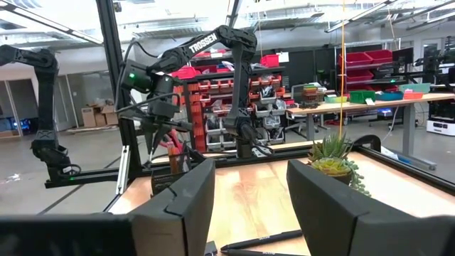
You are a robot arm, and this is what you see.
With 12 o'clock as straight ahead, which is closer to the direction of the potted plant near [329, 152] for a viewer in front of the camera looking back at it: 9 o'clock or 3 o'clock? Format: JSON
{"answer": "9 o'clock"}
To get the potted plant near [329, 152] out of the picture by the shortest sideways route, do I slide it right or left? Format: JSON
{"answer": "right"}
